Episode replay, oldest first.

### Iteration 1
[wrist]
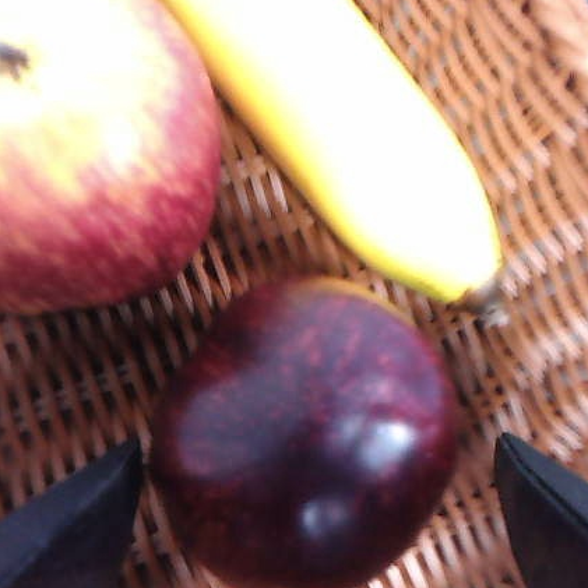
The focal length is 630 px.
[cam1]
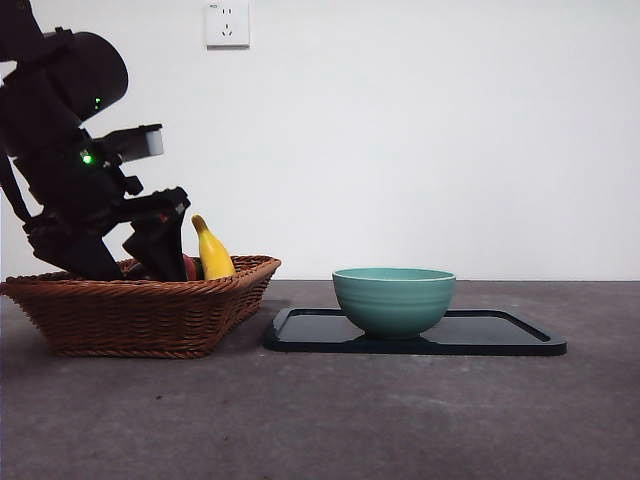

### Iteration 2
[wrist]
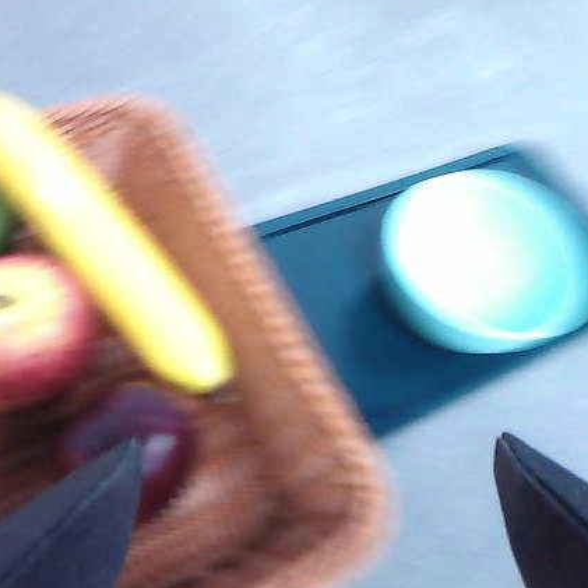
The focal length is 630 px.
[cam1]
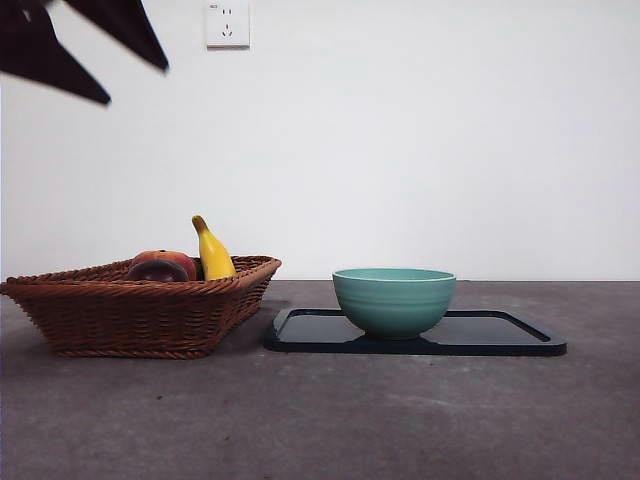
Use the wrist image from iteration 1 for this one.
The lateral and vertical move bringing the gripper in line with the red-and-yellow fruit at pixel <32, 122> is 4.9 centimeters to the left and 6.2 centimeters up.

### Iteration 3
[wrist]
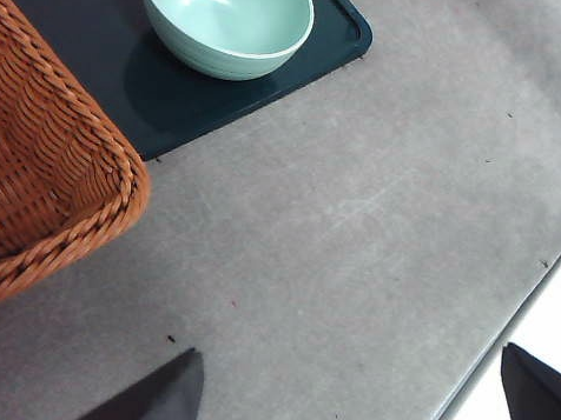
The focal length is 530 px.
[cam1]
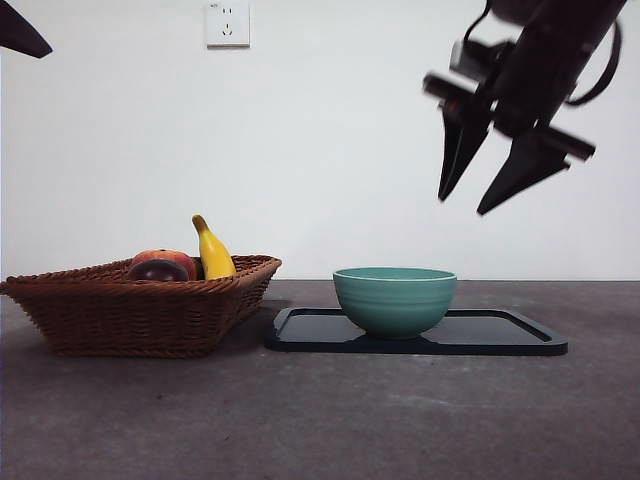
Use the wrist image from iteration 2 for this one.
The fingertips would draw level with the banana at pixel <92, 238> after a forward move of 21.8 centimeters.
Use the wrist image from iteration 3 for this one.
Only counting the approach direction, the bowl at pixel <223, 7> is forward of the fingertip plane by 36.2 centimeters.
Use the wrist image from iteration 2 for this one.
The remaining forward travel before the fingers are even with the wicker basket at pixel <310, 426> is 15.7 centimeters.
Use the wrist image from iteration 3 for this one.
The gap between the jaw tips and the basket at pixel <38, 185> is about 27.2 centimeters.
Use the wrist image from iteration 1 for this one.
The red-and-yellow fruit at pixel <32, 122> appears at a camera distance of 10.6 centimeters.
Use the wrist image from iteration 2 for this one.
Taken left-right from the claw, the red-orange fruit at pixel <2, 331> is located 13.7 centimeters to the left.
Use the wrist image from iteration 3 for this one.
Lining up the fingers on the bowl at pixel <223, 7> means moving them 10.6 centimeters to the left and 9.0 centimeters up.
